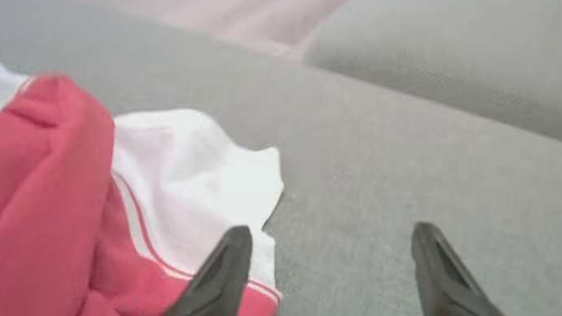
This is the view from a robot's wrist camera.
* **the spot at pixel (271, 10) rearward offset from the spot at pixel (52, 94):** 126.7 cm
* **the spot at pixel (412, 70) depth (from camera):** 47.1 cm
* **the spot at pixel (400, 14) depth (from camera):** 52.9 cm
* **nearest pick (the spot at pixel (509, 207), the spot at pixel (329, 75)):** The spot at pixel (509, 207)
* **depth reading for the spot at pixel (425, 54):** 47.4 cm
